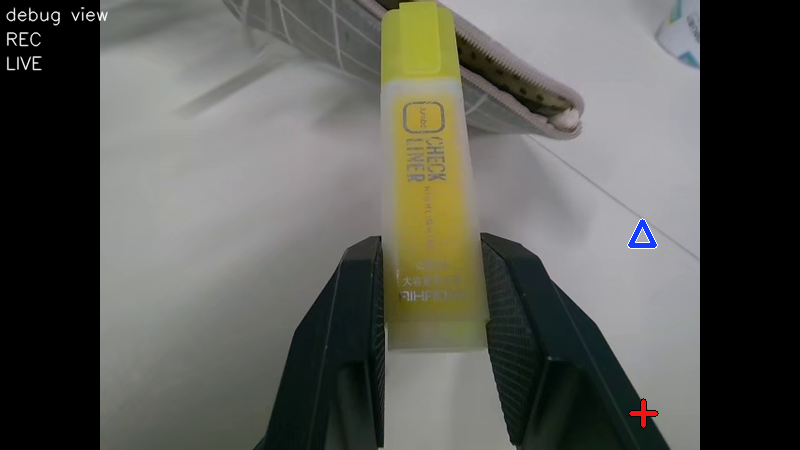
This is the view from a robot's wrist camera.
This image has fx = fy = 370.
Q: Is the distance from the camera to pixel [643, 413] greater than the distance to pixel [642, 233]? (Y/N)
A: N
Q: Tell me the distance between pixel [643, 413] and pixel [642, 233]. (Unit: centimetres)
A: approximately 23.1 centimeters
